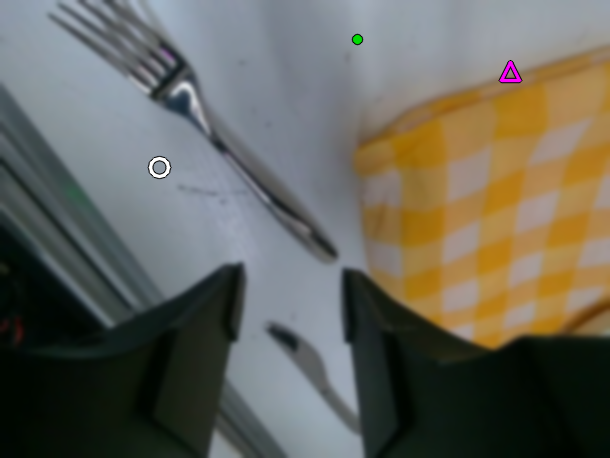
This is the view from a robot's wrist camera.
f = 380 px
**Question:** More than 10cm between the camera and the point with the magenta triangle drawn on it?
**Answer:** yes

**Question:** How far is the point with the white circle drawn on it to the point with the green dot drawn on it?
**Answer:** 12.3cm

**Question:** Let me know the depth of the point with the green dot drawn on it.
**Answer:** 17.1cm

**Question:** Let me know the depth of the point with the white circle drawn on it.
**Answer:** 20.8cm

